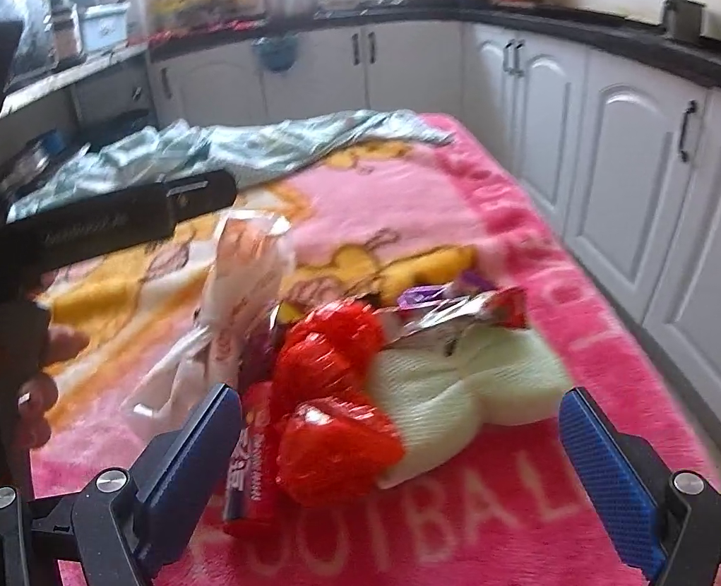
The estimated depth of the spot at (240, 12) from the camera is 167.4 centimeters.
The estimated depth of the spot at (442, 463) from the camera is 22.5 centimeters.
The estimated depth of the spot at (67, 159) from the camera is 89.0 centimeters.
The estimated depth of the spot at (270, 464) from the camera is 20.9 centimeters.
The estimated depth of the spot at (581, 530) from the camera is 18.1 centimeters.
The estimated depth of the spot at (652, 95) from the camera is 67.3 centimeters.
